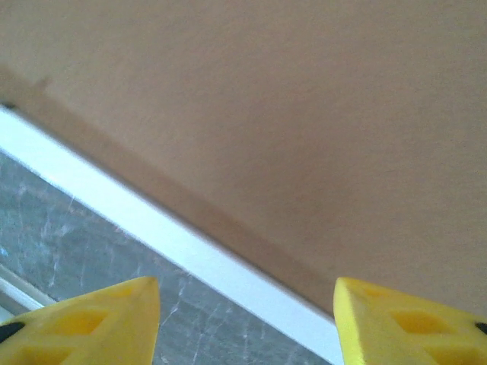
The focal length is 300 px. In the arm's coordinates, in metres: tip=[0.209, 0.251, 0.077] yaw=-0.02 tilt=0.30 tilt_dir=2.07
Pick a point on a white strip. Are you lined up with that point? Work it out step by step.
White strip: at (44, 156)
Going straight down, the gripper lands at: (264, 232)
Error right in the picture ~ -0.109 m
Error up in the picture ~ 0.036 m
Picture right, in the arm's axes = (cos(yaw), sin(yaw)) = (cos(-0.02), sin(-0.02)) = (1.000, -0.020)
Picture up, in the arm's axes = (-sin(yaw), cos(yaw)) = (0.020, 1.000)
Move = error right * picture right + error up * picture up = -0.109 * (1.000, -0.020) + 0.036 * (0.020, 1.000) = (-0.108, 0.038) m
New position = tip + move = (0.209, 0.251) + (-0.108, 0.038) = (0.101, 0.289) m
Distance to move = sqrt((-0.108)**2 + 0.038**2) = 0.114 m
Lined up (within 0.02 m)? 0.114 >= 0.02, so no
